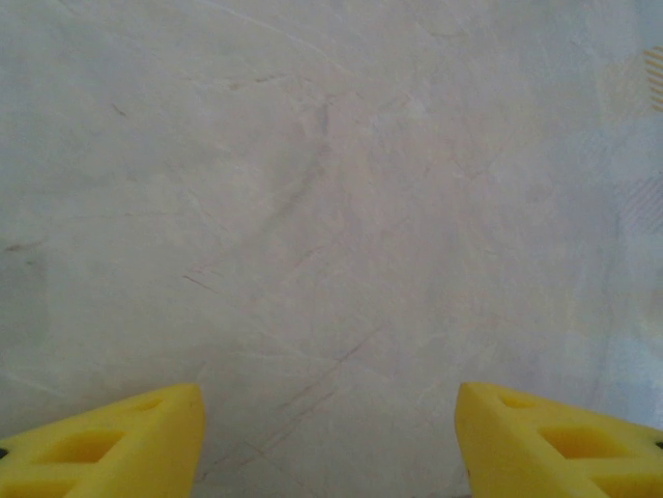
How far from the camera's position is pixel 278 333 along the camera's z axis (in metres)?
0.118

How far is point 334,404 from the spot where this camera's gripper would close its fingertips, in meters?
0.039

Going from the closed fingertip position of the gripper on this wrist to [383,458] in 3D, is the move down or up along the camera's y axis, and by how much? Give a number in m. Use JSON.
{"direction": "down", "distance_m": 0.038}

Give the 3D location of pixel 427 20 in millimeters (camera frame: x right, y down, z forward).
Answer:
(46, -104, 183)

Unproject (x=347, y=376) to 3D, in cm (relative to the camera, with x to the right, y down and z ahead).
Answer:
(0.7, 4.1, 13.4)

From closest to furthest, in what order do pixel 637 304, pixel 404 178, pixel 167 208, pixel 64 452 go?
pixel 64 452 → pixel 167 208 → pixel 404 178 → pixel 637 304

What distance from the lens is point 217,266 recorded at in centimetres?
10.7

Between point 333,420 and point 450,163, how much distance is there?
122 millimetres

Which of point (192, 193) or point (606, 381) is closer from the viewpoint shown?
point (192, 193)

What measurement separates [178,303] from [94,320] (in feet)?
0.061

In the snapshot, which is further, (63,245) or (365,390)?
(365,390)

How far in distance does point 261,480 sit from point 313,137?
4.06 inches

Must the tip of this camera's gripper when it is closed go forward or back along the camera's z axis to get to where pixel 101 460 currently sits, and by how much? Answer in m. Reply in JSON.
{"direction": "back", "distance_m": 0.033}

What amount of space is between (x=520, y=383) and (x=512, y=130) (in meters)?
0.140

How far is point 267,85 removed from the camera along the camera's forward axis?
0.122 meters

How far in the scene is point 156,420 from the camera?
72 mm

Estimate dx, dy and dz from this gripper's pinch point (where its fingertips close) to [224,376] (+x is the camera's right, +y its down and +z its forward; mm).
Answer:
(-27, -2, 13)

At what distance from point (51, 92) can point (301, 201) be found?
2.69 inches

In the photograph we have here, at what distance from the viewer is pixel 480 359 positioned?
0.620ft

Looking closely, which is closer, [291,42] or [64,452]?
[64,452]

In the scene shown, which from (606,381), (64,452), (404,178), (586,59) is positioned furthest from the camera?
(586,59)

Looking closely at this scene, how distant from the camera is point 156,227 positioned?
0.320 feet

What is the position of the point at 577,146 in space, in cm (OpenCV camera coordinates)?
(19.2, -7.9, 30.6)

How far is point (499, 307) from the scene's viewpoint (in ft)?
0.672

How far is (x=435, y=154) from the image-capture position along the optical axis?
7.02 inches

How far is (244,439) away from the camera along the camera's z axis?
10.8cm

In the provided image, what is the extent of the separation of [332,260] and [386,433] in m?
0.065
